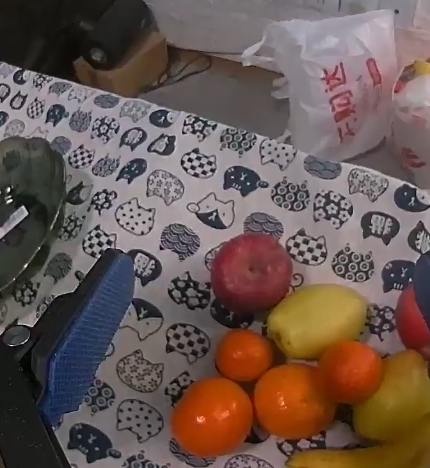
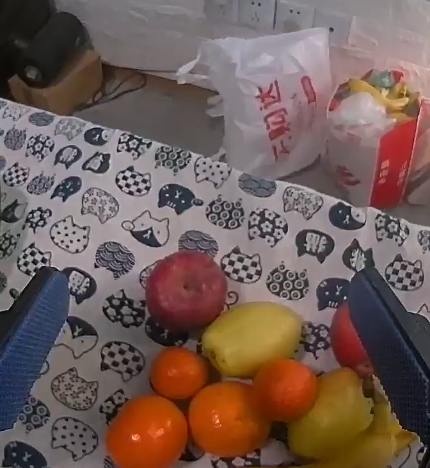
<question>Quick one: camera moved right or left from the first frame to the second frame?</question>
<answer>right</answer>
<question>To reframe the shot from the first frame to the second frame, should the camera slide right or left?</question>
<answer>right</answer>
